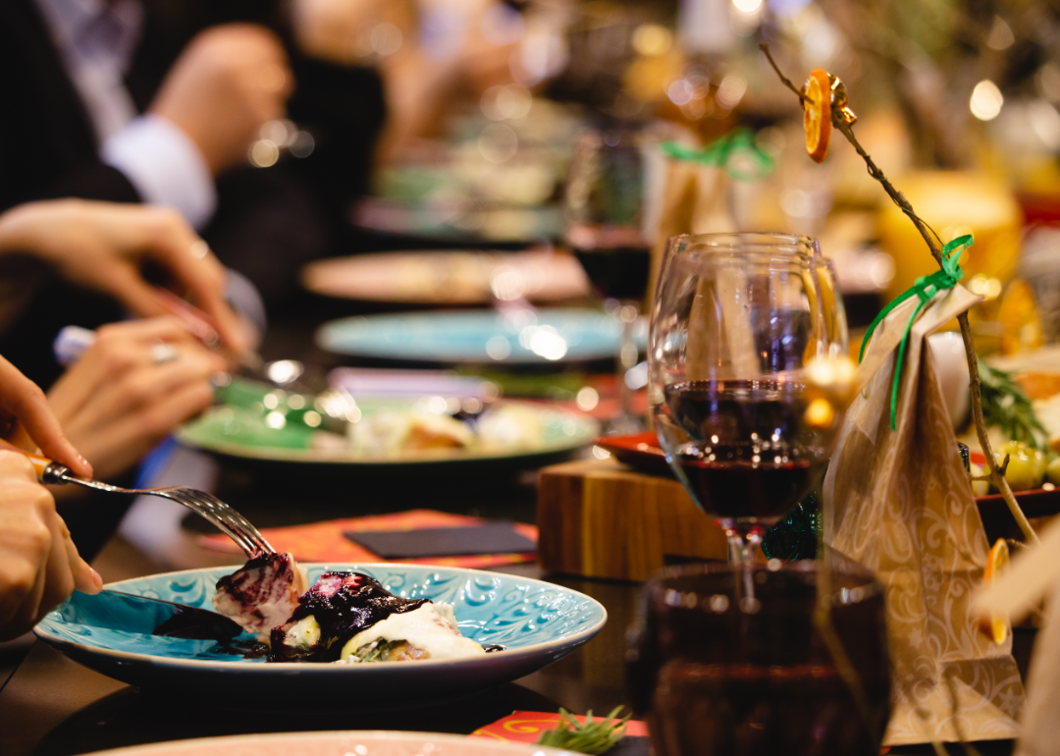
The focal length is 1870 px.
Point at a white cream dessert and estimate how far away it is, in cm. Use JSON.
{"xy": [336, 615], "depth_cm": 84.2}
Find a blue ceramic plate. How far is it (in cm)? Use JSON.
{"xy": [383, 683], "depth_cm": 78.1}
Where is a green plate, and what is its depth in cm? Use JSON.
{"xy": [294, 438], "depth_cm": 145.3}
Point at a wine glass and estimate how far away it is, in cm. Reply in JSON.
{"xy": [744, 376], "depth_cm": 79.0}
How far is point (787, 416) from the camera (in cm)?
77.6
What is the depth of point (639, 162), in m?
1.48
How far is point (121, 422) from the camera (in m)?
1.34
